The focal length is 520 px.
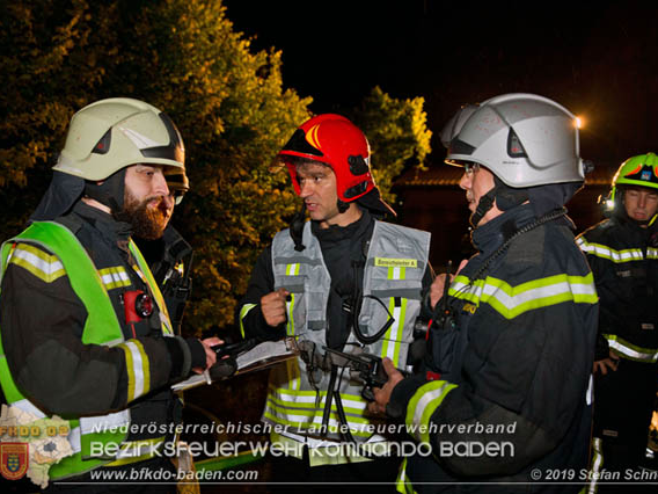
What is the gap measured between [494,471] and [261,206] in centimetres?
1221

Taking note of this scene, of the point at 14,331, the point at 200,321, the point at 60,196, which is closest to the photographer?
the point at 14,331

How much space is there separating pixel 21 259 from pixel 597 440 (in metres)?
4.88

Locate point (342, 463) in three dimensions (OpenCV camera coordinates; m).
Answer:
(0.08, 1.35, 3.28)

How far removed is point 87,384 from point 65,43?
7.98m

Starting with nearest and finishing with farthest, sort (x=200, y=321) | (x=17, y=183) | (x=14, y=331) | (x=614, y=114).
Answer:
(x=14, y=331)
(x=17, y=183)
(x=200, y=321)
(x=614, y=114)

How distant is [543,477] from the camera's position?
7.20 ft

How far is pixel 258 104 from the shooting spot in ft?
48.0

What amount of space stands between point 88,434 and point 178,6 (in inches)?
467

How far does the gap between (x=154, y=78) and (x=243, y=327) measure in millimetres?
9351

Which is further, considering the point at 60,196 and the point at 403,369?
the point at 403,369

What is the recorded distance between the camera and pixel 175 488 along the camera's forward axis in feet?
9.39

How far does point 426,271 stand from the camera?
12.0 ft

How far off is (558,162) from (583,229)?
29.7m

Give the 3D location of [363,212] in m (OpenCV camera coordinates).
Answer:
(0.26, -0.26, 3.93)

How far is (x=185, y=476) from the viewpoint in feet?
9.40

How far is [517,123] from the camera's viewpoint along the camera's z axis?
2475 mm

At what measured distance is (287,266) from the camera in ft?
12.1

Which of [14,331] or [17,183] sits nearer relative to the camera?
[14,331]

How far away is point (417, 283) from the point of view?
3.52 metres

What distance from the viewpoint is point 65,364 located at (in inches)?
87.0

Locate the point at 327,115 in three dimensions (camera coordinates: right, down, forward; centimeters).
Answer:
(-1, -100, 398)

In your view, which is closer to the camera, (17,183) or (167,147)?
(167,147)
